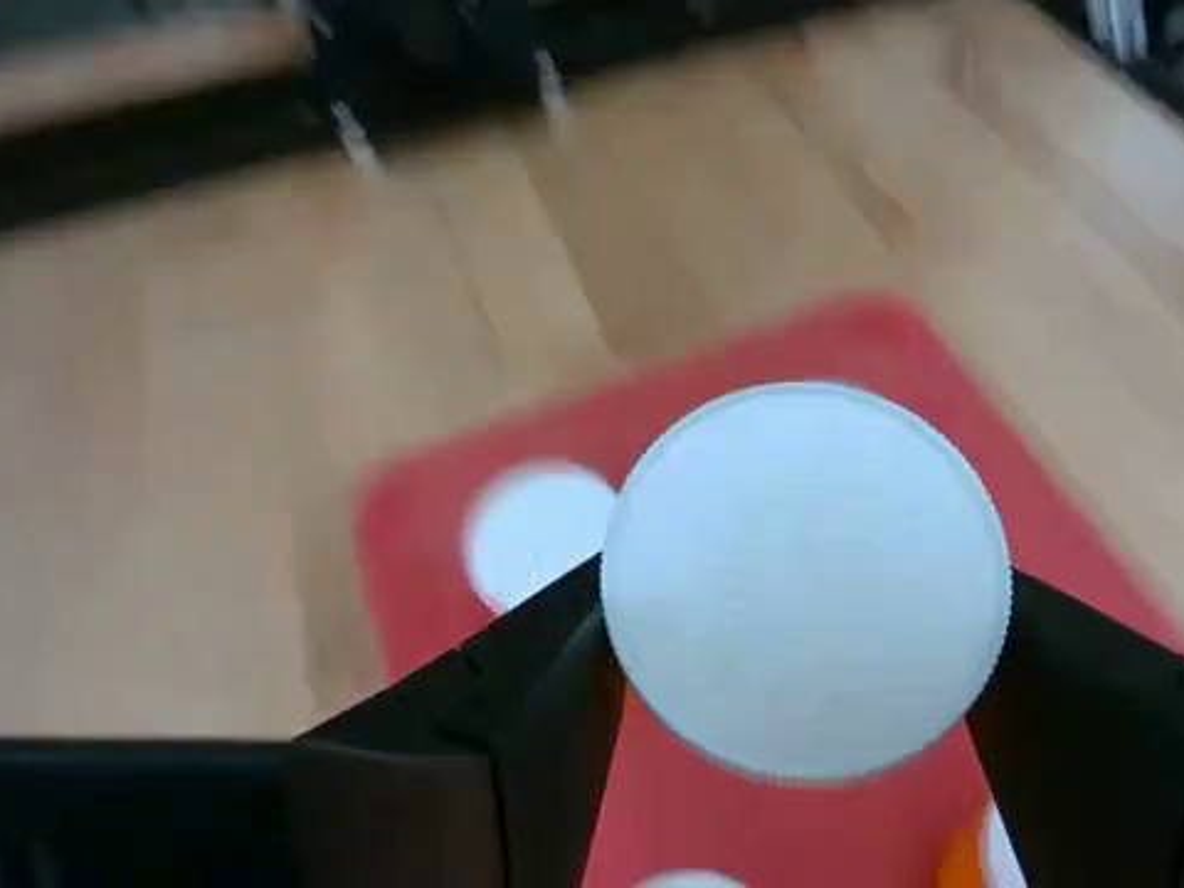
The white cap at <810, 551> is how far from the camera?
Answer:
The camera is 9.2cm from the white cap at <810, 551>.
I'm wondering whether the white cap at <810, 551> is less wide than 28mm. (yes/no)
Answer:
No.
